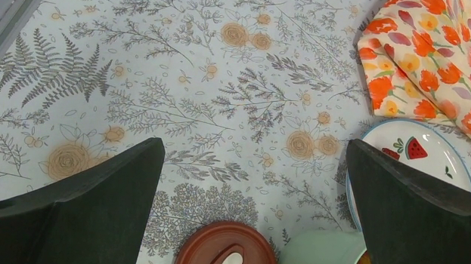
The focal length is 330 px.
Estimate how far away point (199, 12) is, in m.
0.465
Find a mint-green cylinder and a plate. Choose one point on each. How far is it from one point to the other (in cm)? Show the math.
Mint-green cylinder: at (321, 253), depth ≈ 29.5 cm
Plate: at (419, 148), depth ≈ 47.9 cm
Offset in the image plane ≈ 19.3 cm
Depth offset = 47.9 − 29.5 = 18.4 cm
Total distance = √(offset in the image plane² + depth offset²) = √(19.3² + 18.4²) = 26.7 cm
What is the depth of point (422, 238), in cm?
8.1
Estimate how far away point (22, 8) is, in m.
0.404
